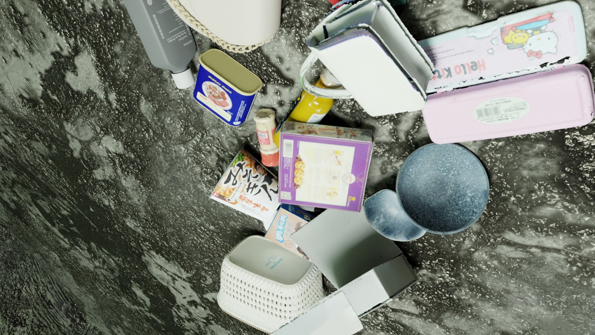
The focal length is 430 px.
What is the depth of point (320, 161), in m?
0.691
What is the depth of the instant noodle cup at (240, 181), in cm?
86.0
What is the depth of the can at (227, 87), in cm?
77.0
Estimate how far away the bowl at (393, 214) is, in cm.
73.2
